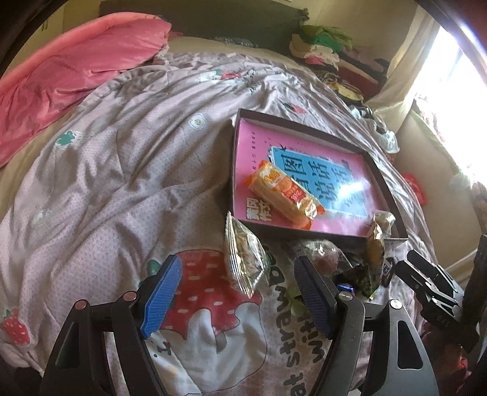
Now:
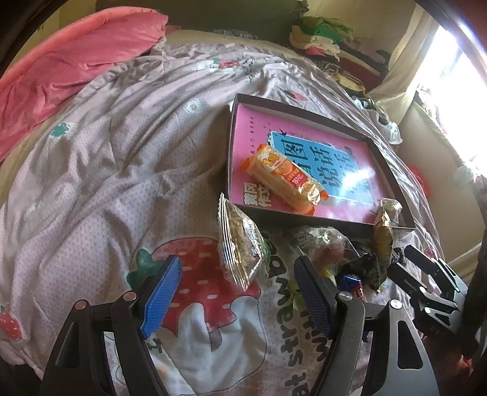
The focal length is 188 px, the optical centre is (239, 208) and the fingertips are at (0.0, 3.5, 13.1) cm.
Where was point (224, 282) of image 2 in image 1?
[230, 290]
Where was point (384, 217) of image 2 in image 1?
[377, 230]
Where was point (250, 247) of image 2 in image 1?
[253, 259]
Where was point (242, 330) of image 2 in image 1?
[244, 334]
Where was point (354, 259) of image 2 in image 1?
[347, 269]
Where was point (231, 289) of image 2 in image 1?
[236, 296]
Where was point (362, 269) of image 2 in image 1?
[354, 278]
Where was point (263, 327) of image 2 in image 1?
[264, 330]
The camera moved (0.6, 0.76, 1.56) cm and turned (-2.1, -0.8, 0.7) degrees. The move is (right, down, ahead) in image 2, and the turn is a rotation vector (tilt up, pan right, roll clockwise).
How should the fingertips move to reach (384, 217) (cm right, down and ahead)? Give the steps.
In image 1: (377, 230)
Lens distortion: too large to triangulate
Depth ≈ 16.1 cm
Right of the camera ≈ 15.9 cm
Down from the camera ≈ 0.9 cm
From the fingertips = (right, down, depth) − fingertips = (15.9, 0.9, 16.1) − (0.0, 3.5, 13.1) = (15.9, -2.6, 3.0) cm
Is that point where the fingertips would close? no
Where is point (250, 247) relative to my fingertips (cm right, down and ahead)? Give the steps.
In image 1: (253, 259)
Lens distortion: small
Corrected for the turn = (253, 259) rotated by (2.1, 0.8, -0.7) degrees = (256, 252)
Shift in x = 256 − 250 = 6 px, too small to triangulate
Depth ≈ 12.4 cm
Right of the camera = (x − centre x) × depth / focal length = (250 − 239) × 12.4 / 188 = 0.7 cm
Down from the camera = (y − centre y) × depth / focal length = (247 − 208) × 12.4 / 188 = 2.6 cm
From the fingertips = (right, down, depth) − fingertips = (0.7, 2.6, 12.4) − (0.0, 3.5, 13.1) = (0.7, -0.9, -0.7) cm
Is that point where the fingertips would close? maybe
